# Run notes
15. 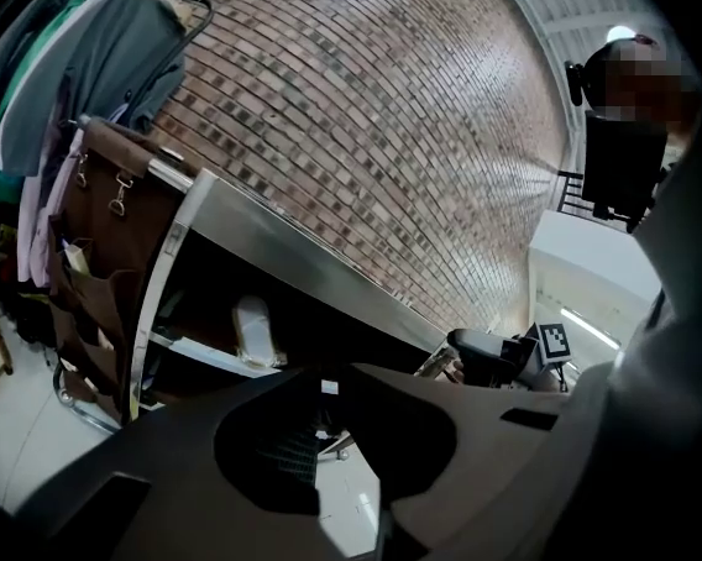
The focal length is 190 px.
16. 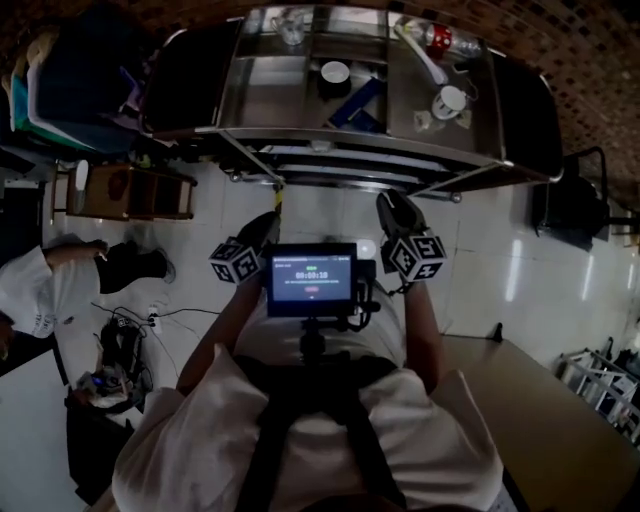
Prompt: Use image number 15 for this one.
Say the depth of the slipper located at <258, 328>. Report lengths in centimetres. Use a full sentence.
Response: Seen from the camera, the slipper located at <258, 328> lies at a depth of 43.9cm.

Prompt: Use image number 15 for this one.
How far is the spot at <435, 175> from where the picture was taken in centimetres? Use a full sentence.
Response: The spot at <435, 175> has a depth from the camera of 89.0cm.

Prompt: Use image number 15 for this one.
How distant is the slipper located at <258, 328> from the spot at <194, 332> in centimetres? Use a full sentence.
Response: The estimated distance from the slipper located at <258, 328> to the spot at <194, 332> is 15.6cm.

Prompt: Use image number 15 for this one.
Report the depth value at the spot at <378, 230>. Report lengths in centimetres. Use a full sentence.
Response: The depth of the spot at <378, 230> is 89.5cm.

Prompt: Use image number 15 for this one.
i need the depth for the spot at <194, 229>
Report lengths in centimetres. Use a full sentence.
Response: The z-distance from the camera to the spot at <194, 229> is 19.3cm.

